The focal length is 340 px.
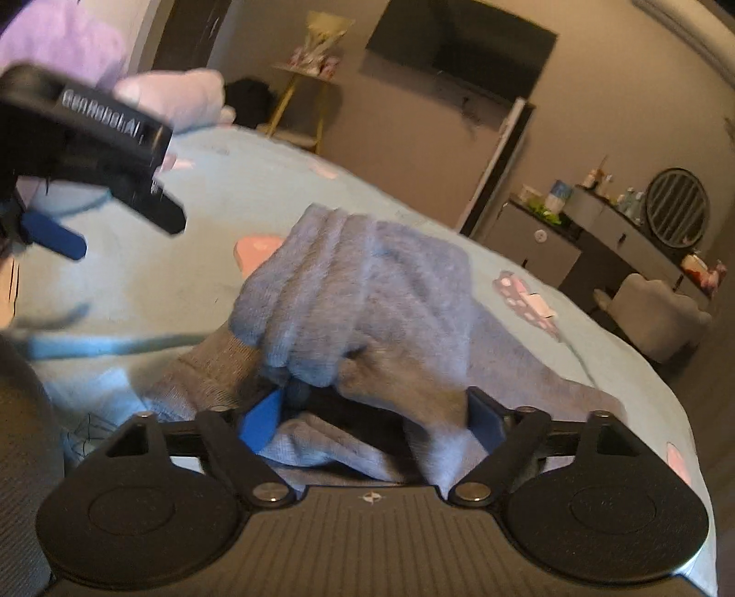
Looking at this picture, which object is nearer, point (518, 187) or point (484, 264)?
point (484, 264)

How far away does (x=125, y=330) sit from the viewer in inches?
7.57

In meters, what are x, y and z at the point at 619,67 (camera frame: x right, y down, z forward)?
(1.278, -1.281, 1.081)

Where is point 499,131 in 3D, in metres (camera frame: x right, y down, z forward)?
(0.665, -0.965, 1.554)

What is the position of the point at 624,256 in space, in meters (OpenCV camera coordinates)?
(1.073, -0.246, 1.173)

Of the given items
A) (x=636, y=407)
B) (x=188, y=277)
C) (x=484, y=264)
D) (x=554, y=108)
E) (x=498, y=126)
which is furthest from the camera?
(x=498, y=126)

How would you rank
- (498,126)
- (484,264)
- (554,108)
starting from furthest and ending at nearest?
(498,126), (554,108), (484,264)

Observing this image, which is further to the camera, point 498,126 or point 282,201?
point 498,126

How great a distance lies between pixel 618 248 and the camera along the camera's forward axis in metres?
1.176

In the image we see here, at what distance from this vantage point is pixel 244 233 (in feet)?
1.118

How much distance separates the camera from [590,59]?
113.7 centimetres

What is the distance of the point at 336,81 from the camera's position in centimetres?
175.7

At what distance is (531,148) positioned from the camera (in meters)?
1.462

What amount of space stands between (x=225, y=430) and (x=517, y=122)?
1.658m

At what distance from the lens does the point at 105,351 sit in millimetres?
176

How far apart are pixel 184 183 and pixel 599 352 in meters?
0.664

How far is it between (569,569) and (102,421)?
0.697 ft

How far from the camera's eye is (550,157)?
4.706 ft

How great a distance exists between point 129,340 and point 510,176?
175.9 centimetres

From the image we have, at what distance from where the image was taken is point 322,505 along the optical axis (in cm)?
5.4

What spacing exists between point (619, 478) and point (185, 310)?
10.51 inches

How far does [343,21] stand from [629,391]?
214.2cm

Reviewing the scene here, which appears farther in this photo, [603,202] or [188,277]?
[603,202]
